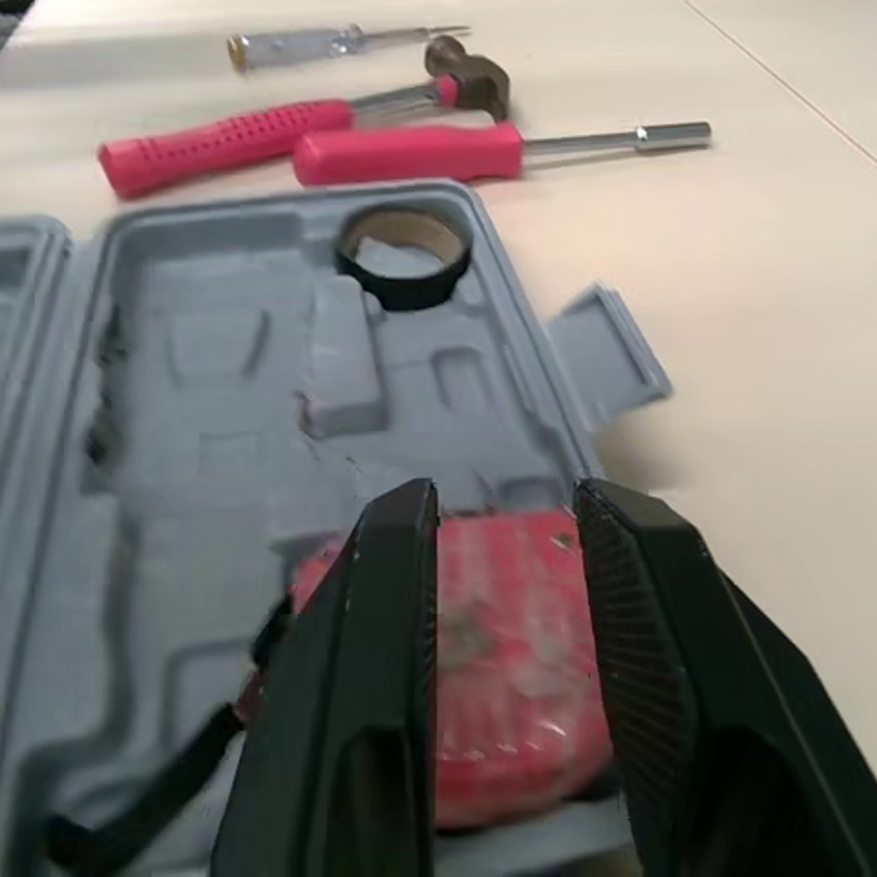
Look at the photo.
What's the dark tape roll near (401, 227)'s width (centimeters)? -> About 4.2 cm, judging by the image.
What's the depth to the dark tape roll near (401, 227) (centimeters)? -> Looks like 24.0 cm.
